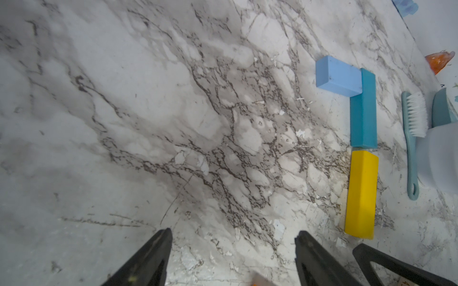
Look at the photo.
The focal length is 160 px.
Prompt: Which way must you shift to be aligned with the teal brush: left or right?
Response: right

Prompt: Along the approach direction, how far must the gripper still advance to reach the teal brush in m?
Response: 0.169

